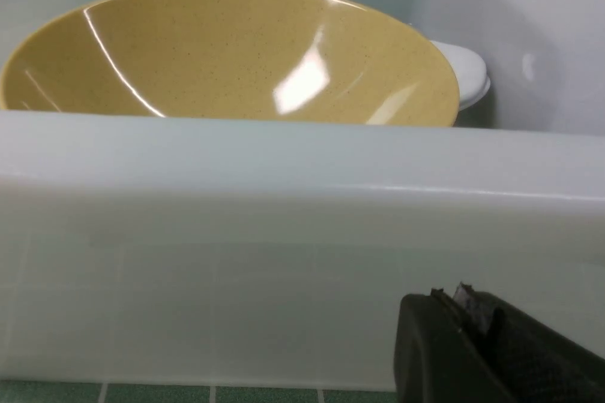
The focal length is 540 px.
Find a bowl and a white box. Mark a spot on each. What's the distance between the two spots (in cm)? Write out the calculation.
Bowl: at (227, 59), depth ≈ 35.3 cm
White box: at (239, 226), depth ≈ 13.4 cm
Offset across the image ≈ 9.8 cm
Depth offset = 35.3 - 13.4 = 21.9 cm
Straight-line distance = √(offset across the image² + depth offset²) = √(9.8² + 21.9²) = 24.0 cm
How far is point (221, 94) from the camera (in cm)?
35.3
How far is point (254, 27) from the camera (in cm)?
35.2
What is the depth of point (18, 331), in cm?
19.7
